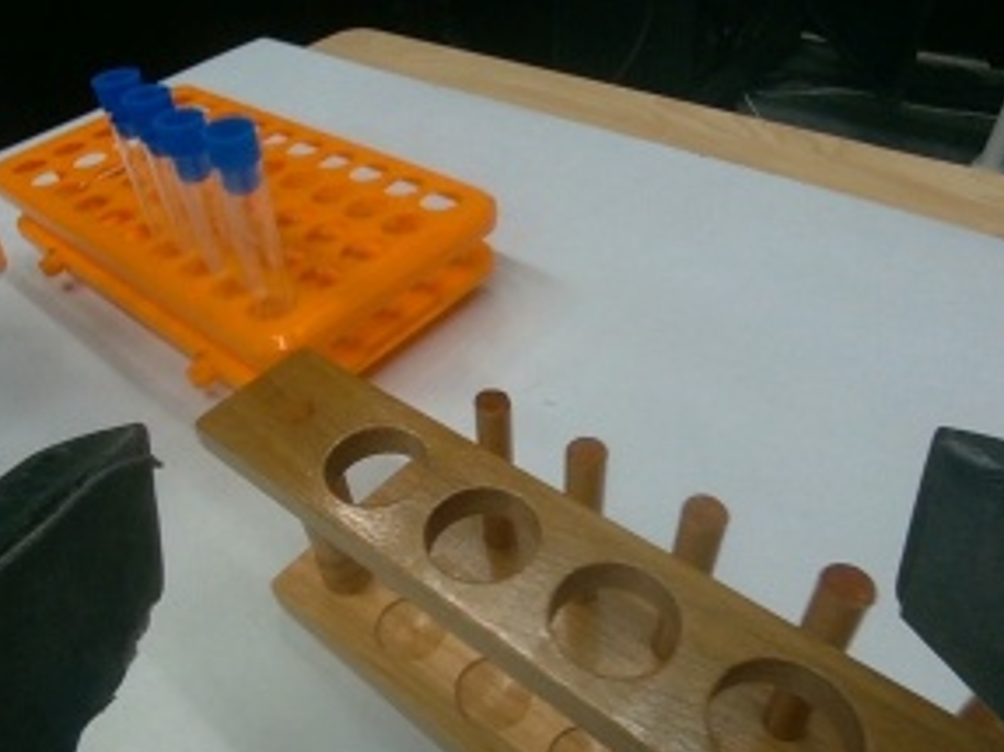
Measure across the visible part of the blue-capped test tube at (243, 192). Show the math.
True size ~ 6.6 cm
Opposite edges: (226, 116), (272, 314)
Apparent size = sqrt((272 - 226)**2 + (314 - 116)**2) = 203 px
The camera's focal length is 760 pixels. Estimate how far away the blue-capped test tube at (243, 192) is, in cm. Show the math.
Distance from the camera = focal length * true size / apparent size = 760 * 6.6 / 203 = 24.7 cm
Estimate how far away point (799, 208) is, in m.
0.370
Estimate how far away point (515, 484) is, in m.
0.156
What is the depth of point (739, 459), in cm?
26.4
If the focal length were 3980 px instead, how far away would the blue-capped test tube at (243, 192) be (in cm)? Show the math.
Distance from the camera = focal length * true size / apparent size = 3980 * 6.6 / 203 = 129.4 cm
